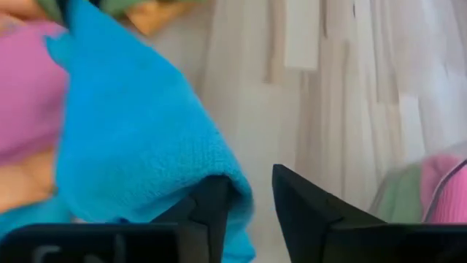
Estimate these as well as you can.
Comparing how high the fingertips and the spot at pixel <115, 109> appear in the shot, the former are lower.
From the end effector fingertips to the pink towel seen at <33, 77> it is 0.23 m.
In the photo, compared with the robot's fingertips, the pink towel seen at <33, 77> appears higher.
